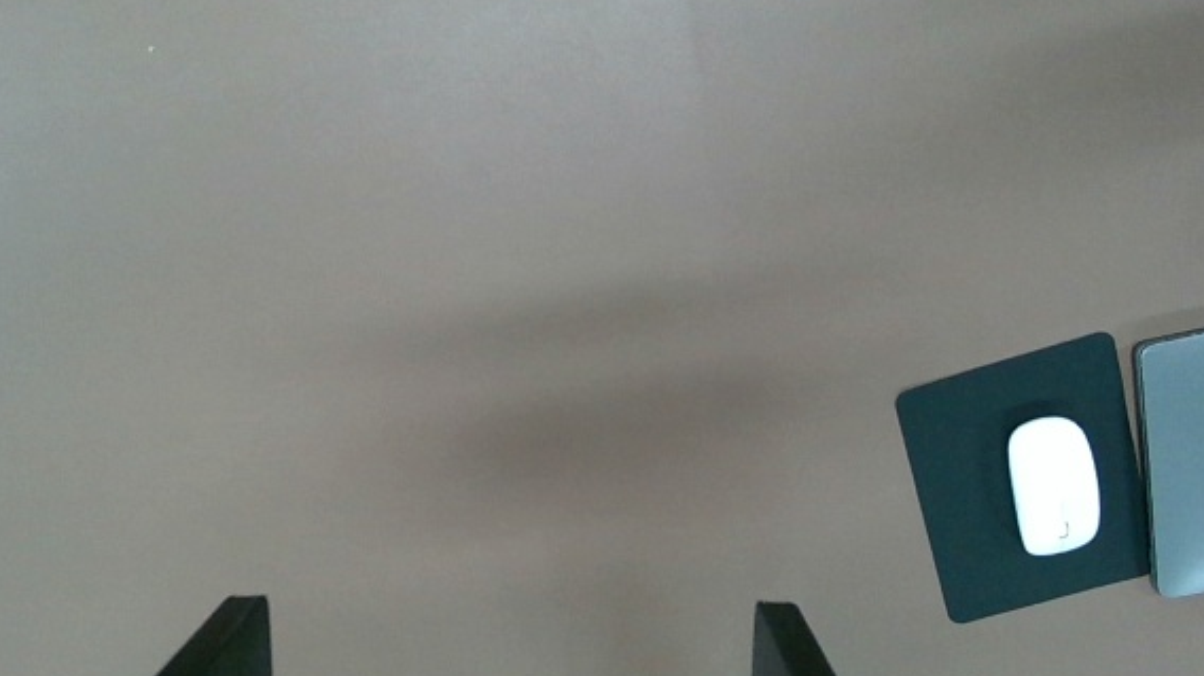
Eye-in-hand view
How far should the jaws open to grab the white mouse located at [1056, 494]?
(a) 37 millimetres (b) 59 millimetres (c) 23 millimetres

b

How far into the scene is the white mouse located at [1056, 494], counting from the camera?
(a) 1560 millimetres (b) 967 millimetres (c) 599 millimetres (d) 2516 millimetres

c

